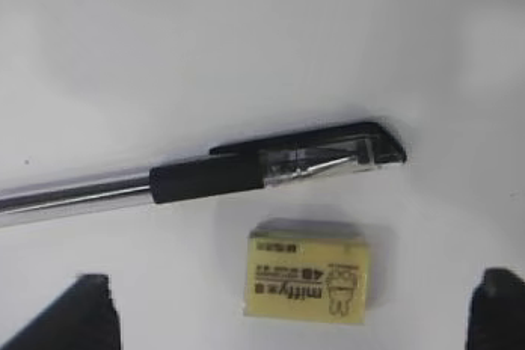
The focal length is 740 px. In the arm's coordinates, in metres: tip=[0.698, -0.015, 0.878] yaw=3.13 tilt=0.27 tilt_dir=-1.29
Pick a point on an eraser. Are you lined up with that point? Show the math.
Eraser: at (308, 273)
Spot straight below the gripper: (306, 183)
Offset right in the image: about 0.001 m
Offset up in the image: about -0.022 m
Image right, in the arm's axes = (cos(yaw), sin(yaw)) = (cos(3.13), sin(3.13)) = (-1.000, 0.012)
Image up, in the arm's axes = (-sin(yaw), cos(yaw)) = (-0.012, -1.000)
Move = offset right * image right + offset up * image up = 0.001 * (-1.000, 0.012) + (-0.022) * (-0.012, -1.000) = (-0.001, 0.022) m
New position = tip + move = (0.698, -0.015) + (-0.001, 0.022) = (0.697, 0.007) m
Length of the move = sqrt((-0.001)^2 + 0.022^2) = 0.022 m
Lined up (within 0.02 m)? 0.022 >= 0.02, so no
